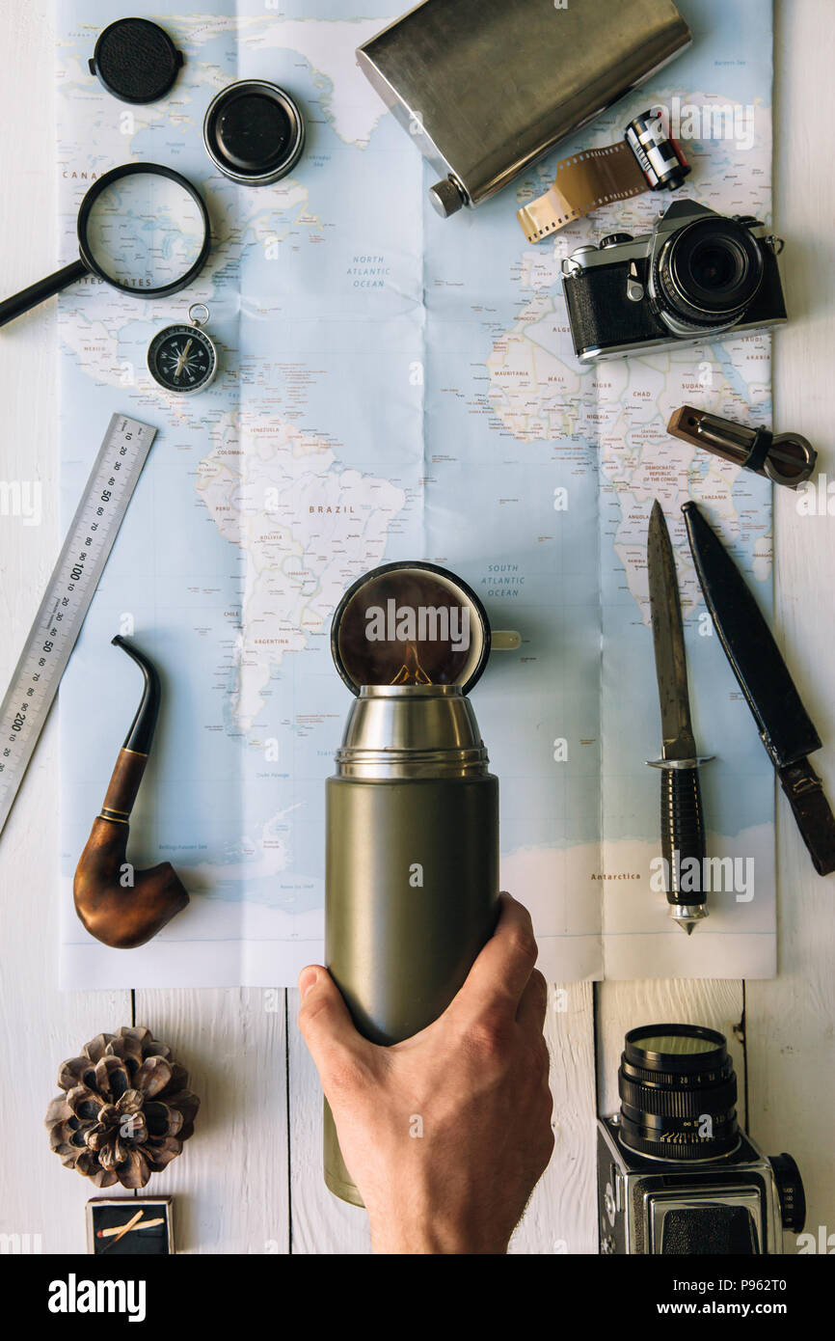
How wide does the thermos cup lid at [411, 629] measure? 90 mm
Calculate the distance from the tobacco pipe at [102, 857] to the pine cone at [121, 1109]. 144 mm
Verify: width of the pine cone > 61 mm? (yes/no) yes
